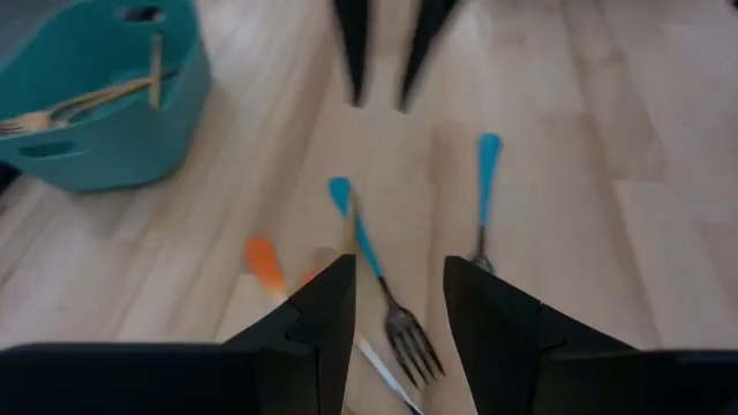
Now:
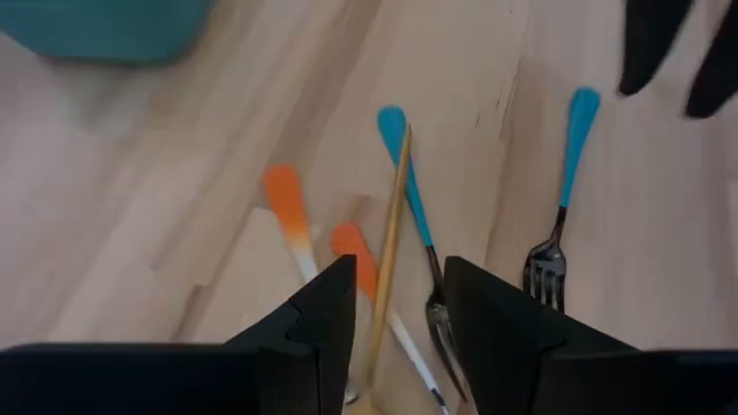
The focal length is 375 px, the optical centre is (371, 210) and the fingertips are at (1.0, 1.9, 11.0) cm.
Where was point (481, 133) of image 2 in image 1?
[411, 182]
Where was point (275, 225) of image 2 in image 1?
[257, 284]
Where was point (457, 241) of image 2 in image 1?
[402, 270]
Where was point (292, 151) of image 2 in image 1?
[265, 226]
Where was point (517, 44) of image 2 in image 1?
[431, 112]
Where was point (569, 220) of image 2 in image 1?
[489, 235]
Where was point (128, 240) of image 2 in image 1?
[142, 315]
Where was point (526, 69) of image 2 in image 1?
[441, 129]
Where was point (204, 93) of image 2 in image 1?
[194, 196]
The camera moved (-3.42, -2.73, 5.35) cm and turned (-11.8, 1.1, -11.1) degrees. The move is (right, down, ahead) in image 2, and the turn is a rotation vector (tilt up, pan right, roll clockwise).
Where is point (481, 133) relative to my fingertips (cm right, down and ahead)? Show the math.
Match in image 1: (411, 182)
Lens distortion: small
Without the rotation = (411, 182) rotated by (11.8, -1.1, 11.1) degrees = (417, 111)
Parallax in x = 417 - 481 = -64 px
Pixels from centre = 417 - 371 = 46 px
Depth = (focal length * move right - pixels from centre * move ahead) / parallax = (375 * (-3.42) - 46 * 5.35) / (-64) = (-1282.5 - 246.1) / (-64) = -1528.6 / (-64) = 23.9 cm
Right of the camera = (x - centre x) * depth / focal length = (481 - 371) * 23.9 / 375 = 7.0 cm
Down from the camera = (y - centre y) * depth / focal length = (133 - 210) * 23.9 / 375 = -4.9 cm
From the fingertips = (right, down, depth) - fingertips = (7.0, -4.9, 23.9) - (1.0, 1.9, 11.0) = (6.0, -6.8, 12.9) cm
Between the fingers? no
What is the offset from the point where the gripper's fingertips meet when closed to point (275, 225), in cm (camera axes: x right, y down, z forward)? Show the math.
Match in image 1: (257, 284)
Lens distortion: small
Without the rotation = (257, 284) rotated by (11.8, -1.1, 11.1) degrees = (246, 183)
Parallax in y = 183 - 225 = -42 px
Pixels from centre = 183 - 210 = -27 px
Depth = (focal length * move down - pixels from centre * move ahead) / parallax = (375 * (-2.73) - (-27) * 5.35) / (-42) = (-1023.75 - (-144.45)) / (-42) = -879.3 / (-42) = 20.9 cm
Right of the camera = (x - centre x) * depth / focal length = (275 - 371) * 20.9 / 375 = -5.4 cm
Down from the camera = (y - centre y) * depth / focal length = (225 - 210) * 20.9 / 375 = 0.8 cm
From the fingertips = (right, down, depth) - fingertips = (-5.4, 0.8, 20.9) - (1.0, 1.9, 11.0) = (-6.4, -1.1, 9.9) cm
Between the fingers? no
